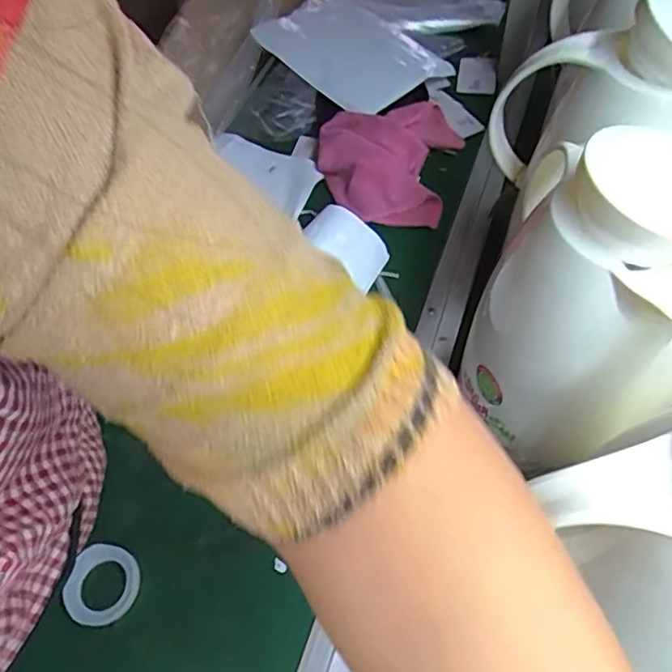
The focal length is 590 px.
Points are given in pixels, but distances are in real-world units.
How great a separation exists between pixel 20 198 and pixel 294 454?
0.112 meters

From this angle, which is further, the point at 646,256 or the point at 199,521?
the point at 199,521

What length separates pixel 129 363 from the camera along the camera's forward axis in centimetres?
17.9

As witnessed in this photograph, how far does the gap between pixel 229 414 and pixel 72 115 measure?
0.098 metres

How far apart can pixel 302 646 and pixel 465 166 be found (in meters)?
0.538

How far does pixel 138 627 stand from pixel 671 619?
1.199ft

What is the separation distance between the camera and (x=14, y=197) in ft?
0.508

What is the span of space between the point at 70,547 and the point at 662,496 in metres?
0.366

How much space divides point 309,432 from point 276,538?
0.153 feet

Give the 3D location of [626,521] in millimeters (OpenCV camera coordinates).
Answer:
(125, 80, 256)

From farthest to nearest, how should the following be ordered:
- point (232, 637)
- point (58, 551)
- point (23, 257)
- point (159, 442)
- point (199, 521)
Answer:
point (199, 521) > point (232, 637) > point (58, 551) > point (159, 442) > point (23, 257)

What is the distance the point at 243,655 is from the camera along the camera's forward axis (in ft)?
1.431

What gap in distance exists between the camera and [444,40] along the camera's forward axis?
0.844 metres

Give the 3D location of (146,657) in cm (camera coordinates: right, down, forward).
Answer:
(-14.1, 23.8, 43.9)

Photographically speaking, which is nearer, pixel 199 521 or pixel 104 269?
pixel 104 269

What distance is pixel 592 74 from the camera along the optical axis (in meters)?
0.441

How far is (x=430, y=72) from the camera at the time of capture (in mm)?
780

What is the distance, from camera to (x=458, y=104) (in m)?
0.753

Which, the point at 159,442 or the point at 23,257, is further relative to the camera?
the point at 159,442

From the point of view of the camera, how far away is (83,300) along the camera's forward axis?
6.57 inches

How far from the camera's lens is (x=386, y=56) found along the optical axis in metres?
0.808

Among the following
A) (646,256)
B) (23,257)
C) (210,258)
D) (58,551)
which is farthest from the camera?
(58,551)

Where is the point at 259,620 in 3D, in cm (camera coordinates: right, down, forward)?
(-5.8, 21.6, 44.9)
